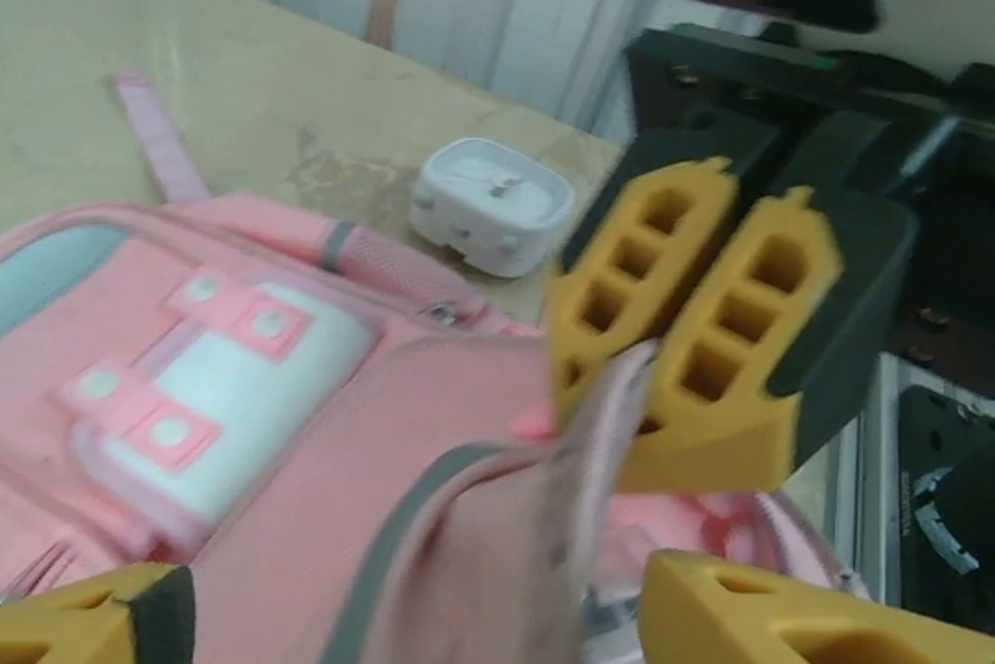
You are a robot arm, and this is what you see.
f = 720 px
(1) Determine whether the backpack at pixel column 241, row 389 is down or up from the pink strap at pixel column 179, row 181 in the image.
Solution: Down
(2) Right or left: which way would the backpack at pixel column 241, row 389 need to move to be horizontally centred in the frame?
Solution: Right
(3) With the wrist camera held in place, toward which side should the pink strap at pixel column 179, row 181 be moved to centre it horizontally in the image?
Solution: Right
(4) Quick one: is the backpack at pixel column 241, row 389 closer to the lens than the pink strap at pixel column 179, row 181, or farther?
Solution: Closer
